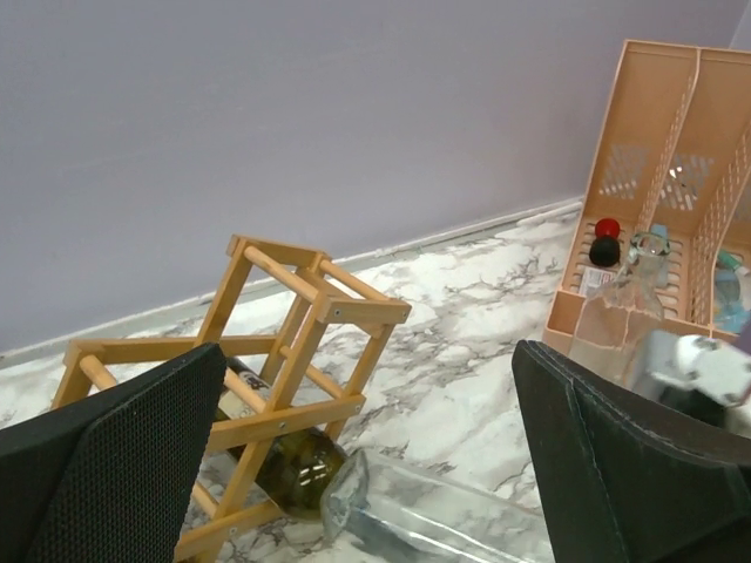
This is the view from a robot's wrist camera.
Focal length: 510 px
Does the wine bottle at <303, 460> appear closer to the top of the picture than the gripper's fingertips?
no
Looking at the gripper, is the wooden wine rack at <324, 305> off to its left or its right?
left
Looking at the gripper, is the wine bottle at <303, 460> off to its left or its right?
left
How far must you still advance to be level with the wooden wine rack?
6.3 inches
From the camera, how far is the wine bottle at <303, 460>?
17.5 inches
